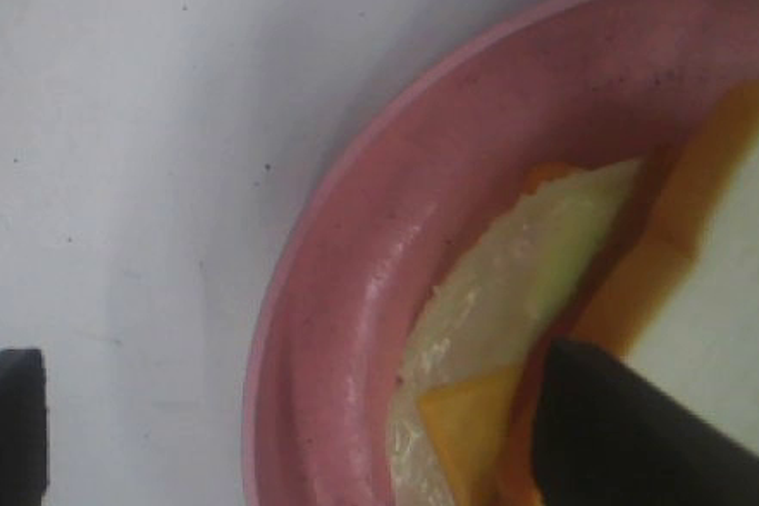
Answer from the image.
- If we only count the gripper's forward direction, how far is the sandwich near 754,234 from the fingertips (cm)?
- About 4.9 cm.
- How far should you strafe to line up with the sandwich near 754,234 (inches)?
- My estimate is 3.5 in right.
